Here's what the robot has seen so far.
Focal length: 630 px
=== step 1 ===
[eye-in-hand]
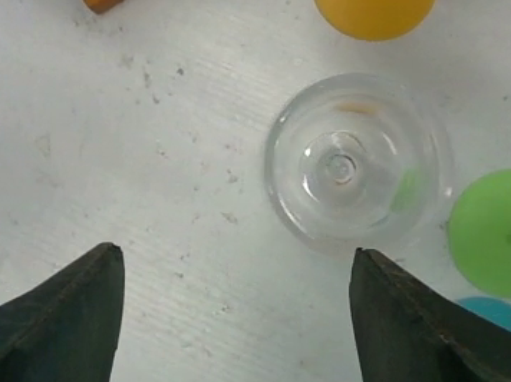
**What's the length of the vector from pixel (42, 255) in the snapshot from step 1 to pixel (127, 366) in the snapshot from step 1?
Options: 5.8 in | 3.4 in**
3.4 in

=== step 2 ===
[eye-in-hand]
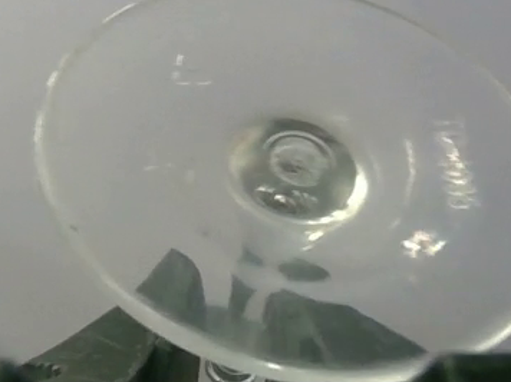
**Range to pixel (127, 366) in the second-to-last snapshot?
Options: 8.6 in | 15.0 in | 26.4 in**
15.0 in

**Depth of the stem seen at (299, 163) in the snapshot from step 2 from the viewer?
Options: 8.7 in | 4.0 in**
4.0 in

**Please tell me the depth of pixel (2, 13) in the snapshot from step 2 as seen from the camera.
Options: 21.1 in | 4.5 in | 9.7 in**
21.1 in

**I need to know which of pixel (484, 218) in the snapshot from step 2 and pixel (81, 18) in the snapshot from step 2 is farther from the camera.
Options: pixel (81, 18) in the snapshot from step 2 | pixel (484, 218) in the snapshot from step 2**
pixel (81, 18) in the snapshot from step 2

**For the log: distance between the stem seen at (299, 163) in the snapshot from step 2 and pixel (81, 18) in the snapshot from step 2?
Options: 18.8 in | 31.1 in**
18.8 in

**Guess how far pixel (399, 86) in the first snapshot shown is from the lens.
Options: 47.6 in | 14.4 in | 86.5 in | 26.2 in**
14.4 in

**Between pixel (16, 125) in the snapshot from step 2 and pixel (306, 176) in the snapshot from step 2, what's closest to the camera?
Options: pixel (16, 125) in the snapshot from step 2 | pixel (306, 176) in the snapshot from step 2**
pixel (306, 176) in the snapshot from step 2

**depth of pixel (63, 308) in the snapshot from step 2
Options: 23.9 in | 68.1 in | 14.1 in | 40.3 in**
23.9 in

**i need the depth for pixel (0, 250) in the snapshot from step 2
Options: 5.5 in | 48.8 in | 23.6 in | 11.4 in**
23.6 in

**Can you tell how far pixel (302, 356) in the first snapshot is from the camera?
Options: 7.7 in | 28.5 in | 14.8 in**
14.8 in

